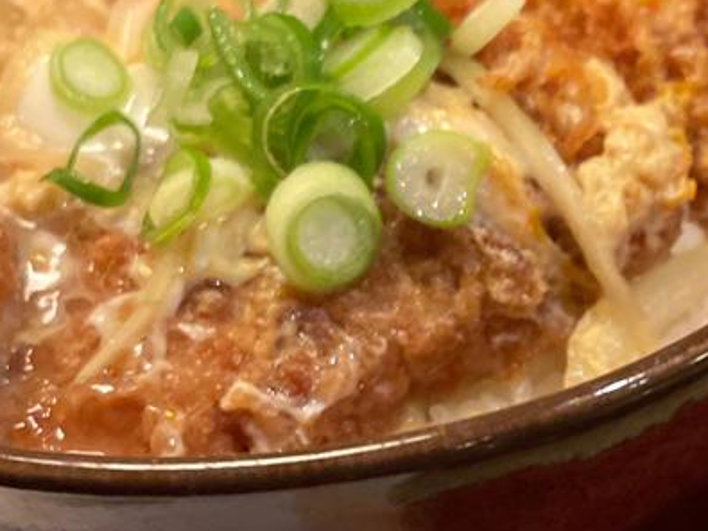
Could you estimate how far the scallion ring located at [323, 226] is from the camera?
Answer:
Around 270 millimetres
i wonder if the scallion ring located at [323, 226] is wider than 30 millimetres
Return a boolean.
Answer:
False
